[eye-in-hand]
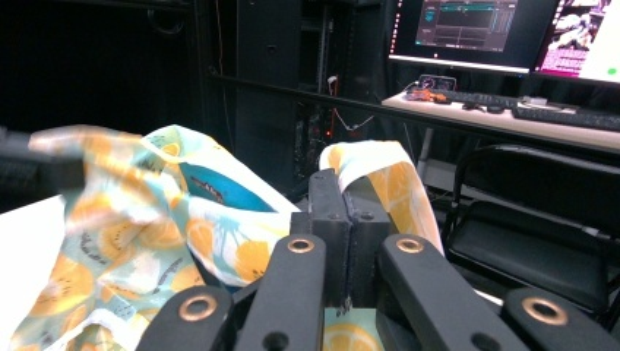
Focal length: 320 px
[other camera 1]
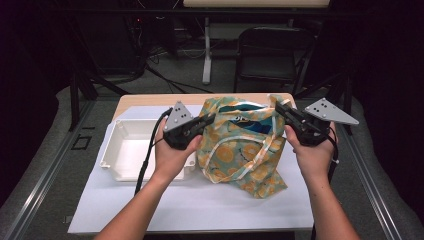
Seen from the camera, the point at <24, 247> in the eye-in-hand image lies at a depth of 1.5ft.
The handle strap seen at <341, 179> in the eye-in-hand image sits 0.4ft from the camera.
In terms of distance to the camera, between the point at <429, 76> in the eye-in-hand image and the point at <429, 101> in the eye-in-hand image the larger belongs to the point at <429, 76> in the eye-in-hand image.
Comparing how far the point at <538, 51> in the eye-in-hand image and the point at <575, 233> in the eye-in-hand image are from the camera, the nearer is the point at <575, 233> in the eye-in-hand image.
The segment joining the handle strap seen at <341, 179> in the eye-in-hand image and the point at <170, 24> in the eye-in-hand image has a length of 5.1ft.
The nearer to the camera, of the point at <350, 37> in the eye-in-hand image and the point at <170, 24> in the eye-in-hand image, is the point at <170, 24> in the eye-in-hand image.
